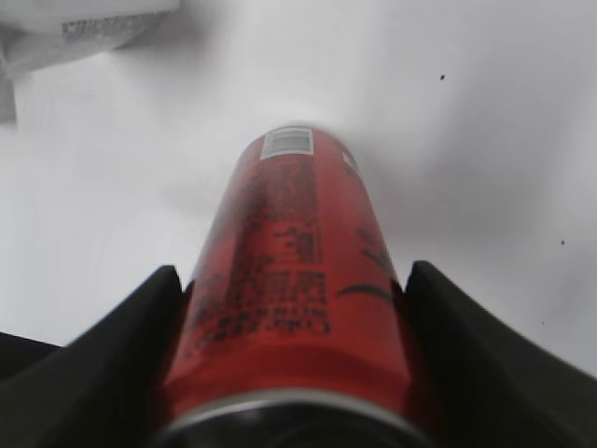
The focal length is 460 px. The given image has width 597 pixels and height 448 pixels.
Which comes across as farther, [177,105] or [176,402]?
[177,105]

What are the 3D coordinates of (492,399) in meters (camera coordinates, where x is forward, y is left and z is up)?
(0.070, -0.029, -0.029)

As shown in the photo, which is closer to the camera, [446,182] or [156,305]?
[156,305]

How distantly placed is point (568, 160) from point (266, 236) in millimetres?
145

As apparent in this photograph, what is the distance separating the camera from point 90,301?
0.818 feet

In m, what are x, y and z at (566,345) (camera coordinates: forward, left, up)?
(0.223, -0.128, -0.067)

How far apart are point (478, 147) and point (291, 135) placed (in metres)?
0.078

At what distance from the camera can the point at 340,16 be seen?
0.176 m

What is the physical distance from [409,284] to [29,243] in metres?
0.210

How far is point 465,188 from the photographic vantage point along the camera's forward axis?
197 mm

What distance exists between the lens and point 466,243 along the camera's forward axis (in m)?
0.208

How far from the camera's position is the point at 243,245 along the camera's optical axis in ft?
0.345

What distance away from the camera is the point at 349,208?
0.417 ft

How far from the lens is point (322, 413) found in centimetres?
7.0

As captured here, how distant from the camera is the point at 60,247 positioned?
0.238 meters

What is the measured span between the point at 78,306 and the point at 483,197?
0.215 meters

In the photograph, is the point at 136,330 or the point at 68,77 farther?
the point at 68,77
